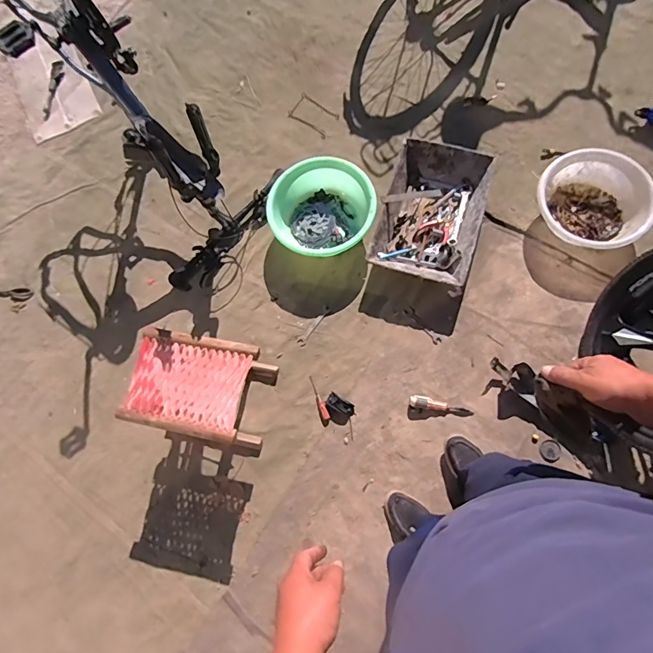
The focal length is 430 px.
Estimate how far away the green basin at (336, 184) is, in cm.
149.9
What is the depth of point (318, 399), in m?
1.362
